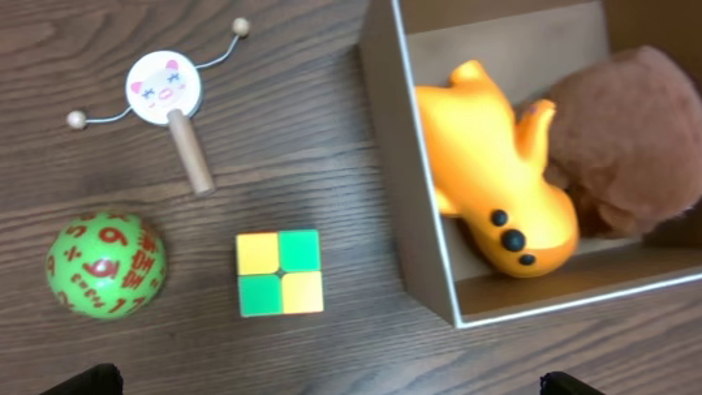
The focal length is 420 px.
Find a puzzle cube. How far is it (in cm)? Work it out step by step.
Position in the image: (278, 254)
Opposite edges: (277, 232), (282, 313)
Size in the image = √((282 - 277)² + (313 - 232)²) = 81 px
Physical size ≈ 4.8 cm
Distance from the camera = focal length × physical size / size in the image = 420 × 4.8 / 81 = 24.9 cm
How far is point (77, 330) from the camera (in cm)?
29.4
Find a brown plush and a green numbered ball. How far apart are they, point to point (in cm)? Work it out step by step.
Brown plush: at (632, 134), depth ≈ 23.0 cm
Green numbered ball: at (104, 260), depth ≈ 23.2 cm
Difference across the image ≈ 29.8 cm
Depth difference = 23.2 - 23.0 = 0.2 cm
Total distance = √(difference across the image² + depth difference²) = √(29.8² + 0.2²) = 29.8 cm
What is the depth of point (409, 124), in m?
0.211
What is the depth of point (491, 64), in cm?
30.4
